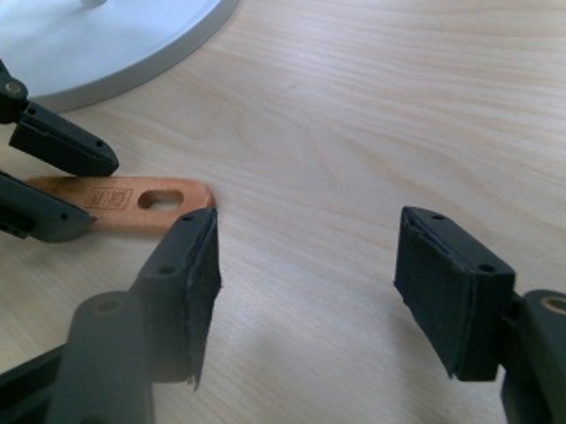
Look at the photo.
Prompt: Which is the far one, the point at (43, 156) or the point at (151, 285)?
Response: The point at (43, 156).

Prompt: Does the point at (221, 239) appear deeper in the image than the point at (535, 251)? True or false?
Response: True.

Prompt: Would the point at (558, 274) be more than 7 centimetres from the camera in this shot? True or false?
Response: True.

Prompt: Quick one: depth of the point at (80, 66)?
Response: 21.8 centimetres.

